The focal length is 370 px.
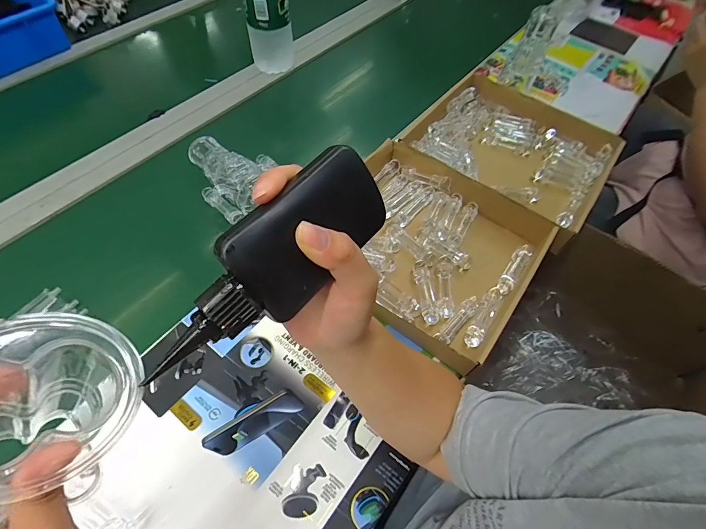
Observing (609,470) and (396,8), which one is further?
(396,8)

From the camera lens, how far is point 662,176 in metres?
0.701

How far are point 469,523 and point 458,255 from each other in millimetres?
342

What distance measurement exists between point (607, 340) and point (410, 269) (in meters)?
0.565

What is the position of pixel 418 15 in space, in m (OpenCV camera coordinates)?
(0.195, -0.746, 1.118)

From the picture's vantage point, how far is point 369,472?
417mm

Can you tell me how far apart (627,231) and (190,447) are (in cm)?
84.4

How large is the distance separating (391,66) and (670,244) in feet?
3.187

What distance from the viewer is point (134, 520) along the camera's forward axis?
1.235 ft

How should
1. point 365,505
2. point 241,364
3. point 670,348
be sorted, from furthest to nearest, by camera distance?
1. point 670,348
2. point 241,364
3. point 365,505

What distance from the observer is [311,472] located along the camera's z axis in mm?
413

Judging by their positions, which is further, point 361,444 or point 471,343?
point 471,343

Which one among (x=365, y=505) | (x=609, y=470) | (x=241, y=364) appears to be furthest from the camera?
(x=241, y=364)

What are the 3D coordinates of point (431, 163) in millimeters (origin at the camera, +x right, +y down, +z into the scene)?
(131, -167, 621)

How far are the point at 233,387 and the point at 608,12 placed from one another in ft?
4.789

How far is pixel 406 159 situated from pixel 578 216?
0.290 metres

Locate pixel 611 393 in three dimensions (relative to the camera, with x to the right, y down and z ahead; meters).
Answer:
(0.562, 0.280, 0.813)

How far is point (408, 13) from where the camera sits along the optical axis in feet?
3.637

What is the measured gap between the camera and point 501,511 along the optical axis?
0.940 ft

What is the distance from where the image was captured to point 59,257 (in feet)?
1.859

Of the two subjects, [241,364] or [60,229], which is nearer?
[241,364]

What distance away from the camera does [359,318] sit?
0.217 metres

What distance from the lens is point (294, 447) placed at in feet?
1.397
